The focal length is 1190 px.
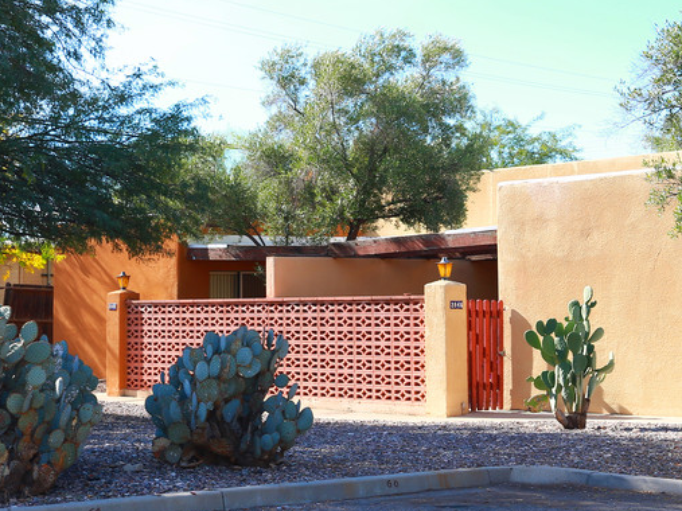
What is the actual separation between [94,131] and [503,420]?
6.11 m

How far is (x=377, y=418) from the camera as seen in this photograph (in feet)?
51.7

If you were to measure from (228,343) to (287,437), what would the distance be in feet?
3.00

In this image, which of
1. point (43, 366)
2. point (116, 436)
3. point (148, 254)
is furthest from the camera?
point (148, 254)

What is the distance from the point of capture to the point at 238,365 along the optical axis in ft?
31.7

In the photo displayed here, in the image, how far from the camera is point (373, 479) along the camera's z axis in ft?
31.0

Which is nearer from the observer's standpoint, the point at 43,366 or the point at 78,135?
the point at 43,366

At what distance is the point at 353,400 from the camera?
57.3 feet

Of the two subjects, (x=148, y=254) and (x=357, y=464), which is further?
(x=148, y=254)

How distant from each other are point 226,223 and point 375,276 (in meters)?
6.75

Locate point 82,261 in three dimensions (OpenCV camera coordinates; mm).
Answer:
(-5314, 99, 25410)

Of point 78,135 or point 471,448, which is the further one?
point 78,135

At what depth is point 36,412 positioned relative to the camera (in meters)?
8.41

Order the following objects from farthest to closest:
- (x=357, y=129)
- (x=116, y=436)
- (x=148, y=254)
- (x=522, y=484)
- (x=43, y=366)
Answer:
(x=357, y=129) > (x=148, y=254) > (x=116, y=436) > (x=522, y=484) > (x=43, y=366)

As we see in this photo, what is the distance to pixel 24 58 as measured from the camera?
13.3 meters

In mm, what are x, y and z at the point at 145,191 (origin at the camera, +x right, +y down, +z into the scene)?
(-2329, -777, 14602)

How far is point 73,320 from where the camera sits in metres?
25.8

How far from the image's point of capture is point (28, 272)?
102 ft

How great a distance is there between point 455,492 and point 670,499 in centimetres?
169

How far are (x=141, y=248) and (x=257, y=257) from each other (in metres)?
8.79

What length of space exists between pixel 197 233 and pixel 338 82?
12.8 meters

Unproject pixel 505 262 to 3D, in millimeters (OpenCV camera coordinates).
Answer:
(2379, 111, 17242)

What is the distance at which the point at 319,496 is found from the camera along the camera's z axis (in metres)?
9.15
